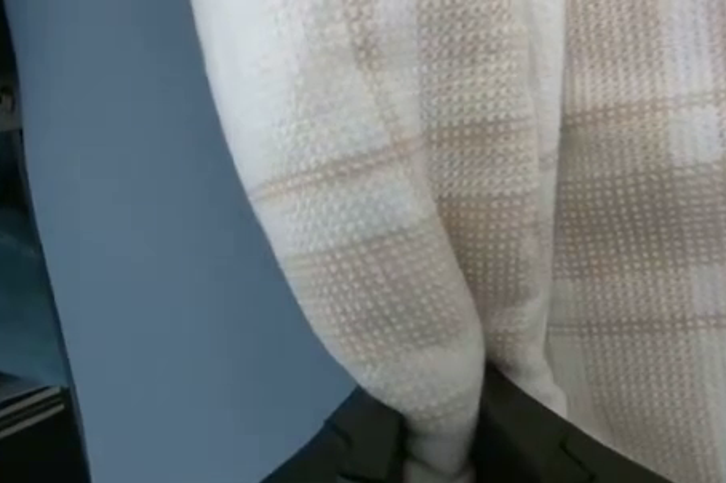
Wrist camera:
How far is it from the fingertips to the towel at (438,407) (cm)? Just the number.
2.9
